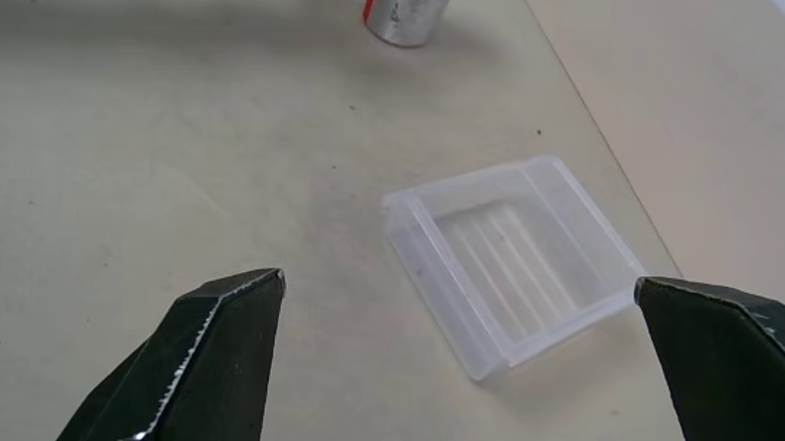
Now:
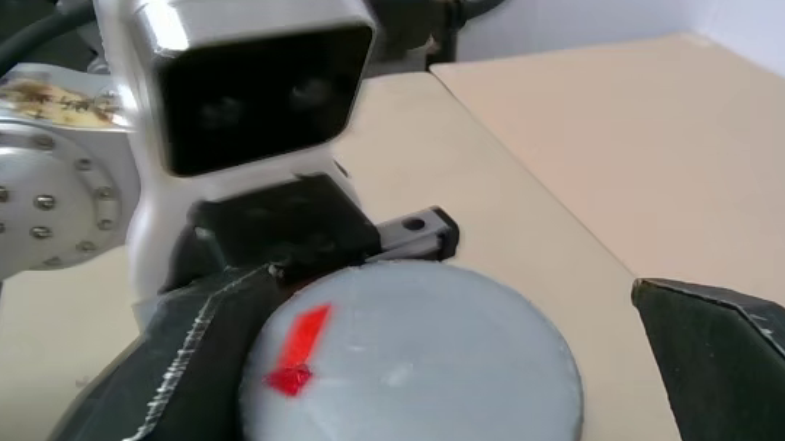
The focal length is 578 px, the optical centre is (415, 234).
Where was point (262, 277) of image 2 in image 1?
on the gripper
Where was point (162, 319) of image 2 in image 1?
on the gripper
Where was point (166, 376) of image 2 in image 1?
on the gripper
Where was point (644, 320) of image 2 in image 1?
on the gripper
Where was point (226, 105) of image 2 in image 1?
out of view
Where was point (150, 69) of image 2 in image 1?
out of view
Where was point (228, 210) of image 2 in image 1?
out of view
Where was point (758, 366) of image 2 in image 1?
on the gripper
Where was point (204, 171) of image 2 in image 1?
out of view
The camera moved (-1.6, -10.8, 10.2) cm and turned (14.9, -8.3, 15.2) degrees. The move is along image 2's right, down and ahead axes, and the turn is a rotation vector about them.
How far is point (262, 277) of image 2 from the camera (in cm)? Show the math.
In image 1: it moves with the camera, so can't triangulate
Depth by eye: about 9.0 cm
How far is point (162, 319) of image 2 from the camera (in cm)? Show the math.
In image 1: it moves with the camera, so can't triangulate
Depth by eye: about 7.3 cm
